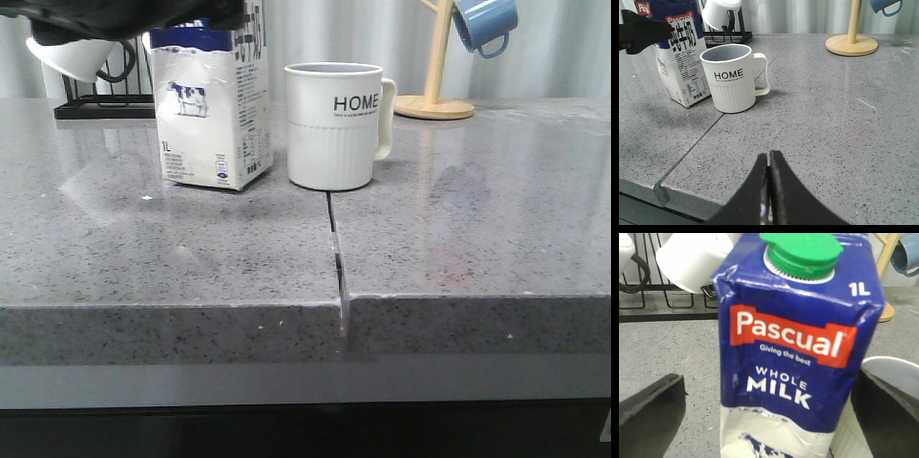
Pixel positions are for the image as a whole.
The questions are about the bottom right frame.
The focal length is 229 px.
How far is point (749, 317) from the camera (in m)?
0.08
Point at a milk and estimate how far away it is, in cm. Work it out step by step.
Location: (797, 350)
Edge pixels: (720, 345), (868, 345)
Apparent span = 868 - 720 = 148 px
Actual span ≈ 5.2 cm
Depth = focal length · actual span / apparent span = 229 · 5.2 / 148 = 8.0 cm
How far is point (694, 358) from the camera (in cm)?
33.2
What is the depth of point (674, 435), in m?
0.09
